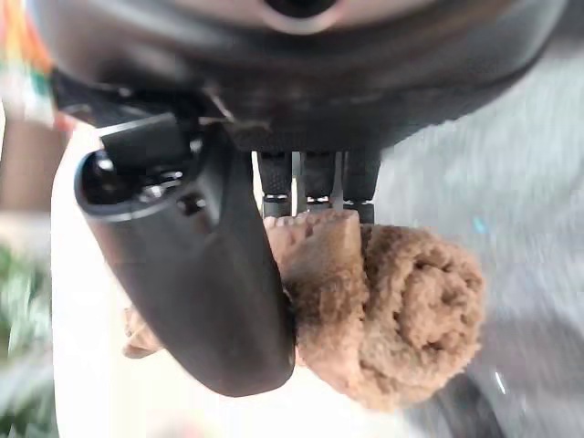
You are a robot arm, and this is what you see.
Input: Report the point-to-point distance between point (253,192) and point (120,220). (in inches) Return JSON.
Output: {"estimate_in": 1.3}
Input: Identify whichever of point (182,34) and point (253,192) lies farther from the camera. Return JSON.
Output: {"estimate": "point (253,192)"}
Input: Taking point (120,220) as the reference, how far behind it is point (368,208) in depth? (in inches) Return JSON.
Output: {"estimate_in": 3.5}
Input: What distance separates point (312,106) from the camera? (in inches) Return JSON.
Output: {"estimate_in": 2.4}
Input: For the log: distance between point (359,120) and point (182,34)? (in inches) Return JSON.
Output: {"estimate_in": 1.6}
